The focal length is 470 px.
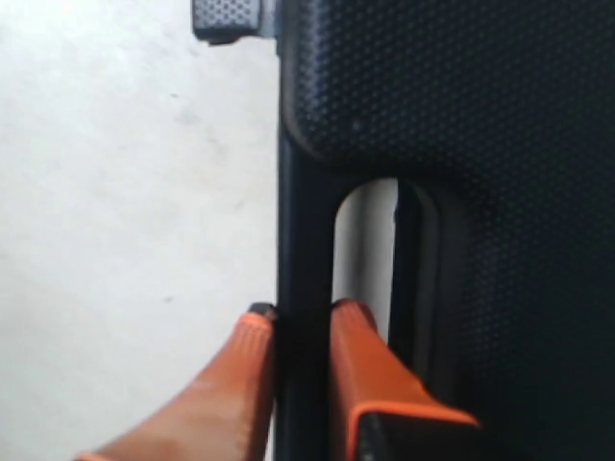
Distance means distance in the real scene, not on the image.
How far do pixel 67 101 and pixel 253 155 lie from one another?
0.08 m

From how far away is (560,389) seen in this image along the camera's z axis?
10.5 cm

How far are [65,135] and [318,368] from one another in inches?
6.09

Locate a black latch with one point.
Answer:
(226, 19)

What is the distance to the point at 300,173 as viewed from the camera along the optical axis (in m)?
0.10

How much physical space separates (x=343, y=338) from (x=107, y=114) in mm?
150

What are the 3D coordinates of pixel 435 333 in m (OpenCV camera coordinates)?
(0.030, 0.028, 0.110)

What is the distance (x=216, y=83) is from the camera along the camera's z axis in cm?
18.7

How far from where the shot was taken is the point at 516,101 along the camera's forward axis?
0.295 feet

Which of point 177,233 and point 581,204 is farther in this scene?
point 177,233

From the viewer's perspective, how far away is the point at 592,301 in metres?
0.10

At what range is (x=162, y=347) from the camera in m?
0.22

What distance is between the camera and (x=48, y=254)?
21.6cm

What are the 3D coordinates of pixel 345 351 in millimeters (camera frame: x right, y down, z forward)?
(8, 27, 92)

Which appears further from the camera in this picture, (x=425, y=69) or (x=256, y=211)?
(x=256, y=211)

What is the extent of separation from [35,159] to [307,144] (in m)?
0.16

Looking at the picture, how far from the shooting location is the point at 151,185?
0.20 meters
